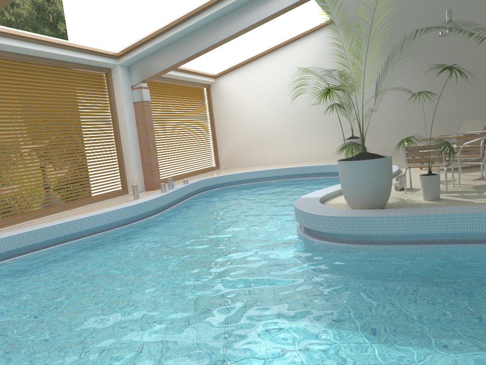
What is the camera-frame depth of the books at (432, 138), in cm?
657.7
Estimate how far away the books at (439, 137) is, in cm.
653.8
